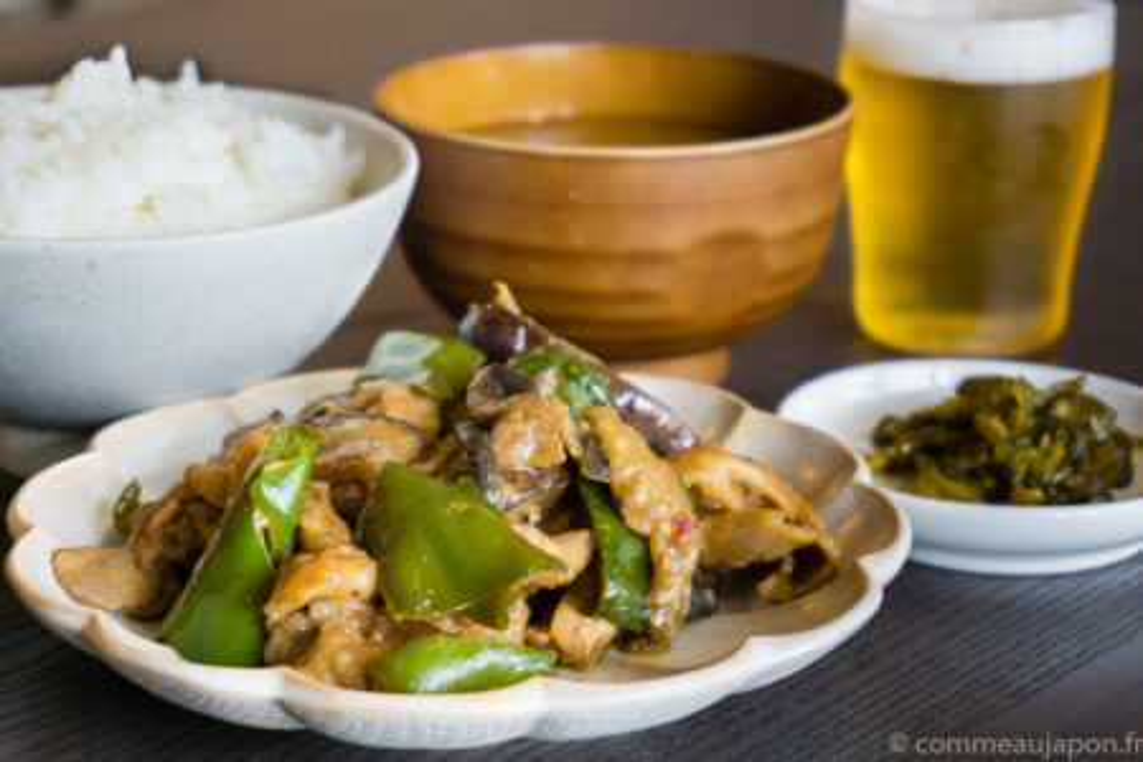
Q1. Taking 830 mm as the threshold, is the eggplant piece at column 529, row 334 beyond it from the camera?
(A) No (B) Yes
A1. A

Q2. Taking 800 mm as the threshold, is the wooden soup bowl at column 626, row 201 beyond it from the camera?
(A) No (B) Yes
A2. A

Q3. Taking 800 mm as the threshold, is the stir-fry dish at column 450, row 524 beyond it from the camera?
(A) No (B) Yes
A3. A

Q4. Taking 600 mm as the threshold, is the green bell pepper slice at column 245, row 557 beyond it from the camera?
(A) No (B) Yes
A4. A

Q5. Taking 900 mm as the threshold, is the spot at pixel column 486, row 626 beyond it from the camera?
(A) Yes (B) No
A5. B

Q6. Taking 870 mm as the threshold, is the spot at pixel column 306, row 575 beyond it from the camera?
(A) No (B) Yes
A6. A

